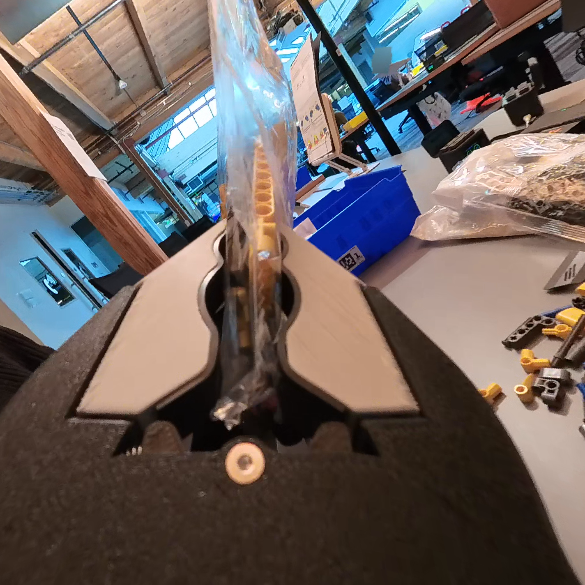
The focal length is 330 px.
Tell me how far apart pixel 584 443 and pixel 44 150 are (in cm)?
216.6

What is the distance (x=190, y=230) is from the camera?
441.3 cm

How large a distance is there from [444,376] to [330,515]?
1.56 inches

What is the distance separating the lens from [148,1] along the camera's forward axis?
345.3 cm

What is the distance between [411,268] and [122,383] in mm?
445

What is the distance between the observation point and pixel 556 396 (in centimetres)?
23.1

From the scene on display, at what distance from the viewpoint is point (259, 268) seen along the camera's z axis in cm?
10.5

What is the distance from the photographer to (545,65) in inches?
80.18

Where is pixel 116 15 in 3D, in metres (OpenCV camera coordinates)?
(-2.097, -3.292, 3.307)

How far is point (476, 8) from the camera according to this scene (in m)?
2.616

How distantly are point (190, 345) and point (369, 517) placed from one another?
46mm

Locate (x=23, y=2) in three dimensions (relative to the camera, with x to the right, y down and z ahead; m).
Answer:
(-1.532, -1.645, 1.509)

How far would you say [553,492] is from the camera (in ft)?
0.665

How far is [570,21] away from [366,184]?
0.329 metres

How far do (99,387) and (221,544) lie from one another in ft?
0.125

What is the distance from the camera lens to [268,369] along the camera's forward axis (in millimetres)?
113

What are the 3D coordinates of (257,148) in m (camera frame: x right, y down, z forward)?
(-0.013, -0.050, 0.106)

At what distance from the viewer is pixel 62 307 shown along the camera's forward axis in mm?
4185
